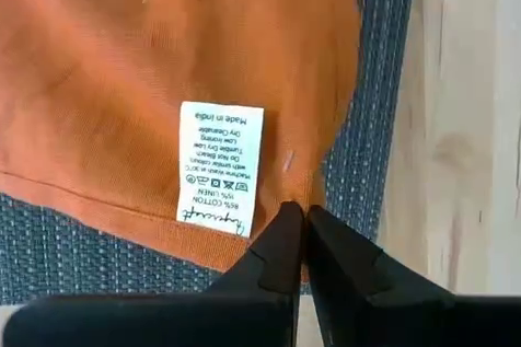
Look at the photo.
Input: To grasp the white printed label at column 220, row 164, what opening width is needed?
Output: Maybe 3.5 cm.
Input: Could you tell me how long the white printed label at column 220, row 164 is in the real world?
Output: 5.7 cm, roughly.
Input: depth check: the white printed label at column 220, row 164 vs the placemat at column 13, row 250, which is farther
Output: The placemat is the farther one.
